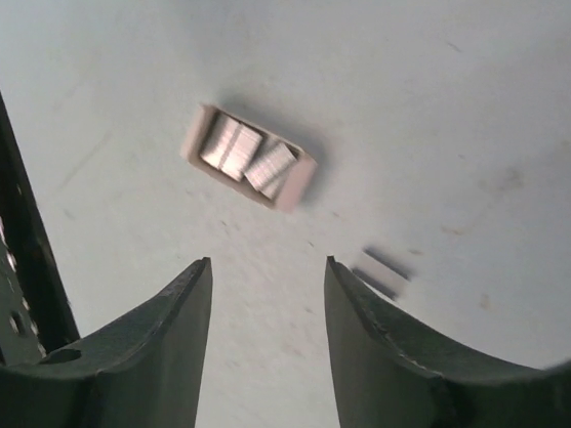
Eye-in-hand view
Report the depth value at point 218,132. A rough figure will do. 0.23m.
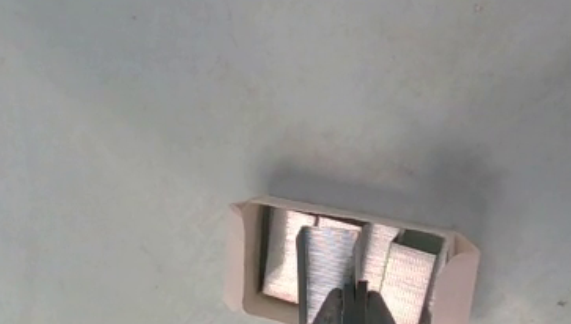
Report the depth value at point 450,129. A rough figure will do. 0.17m.
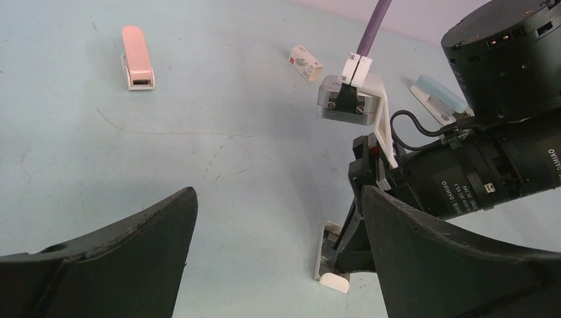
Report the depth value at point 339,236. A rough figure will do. 0.28m.
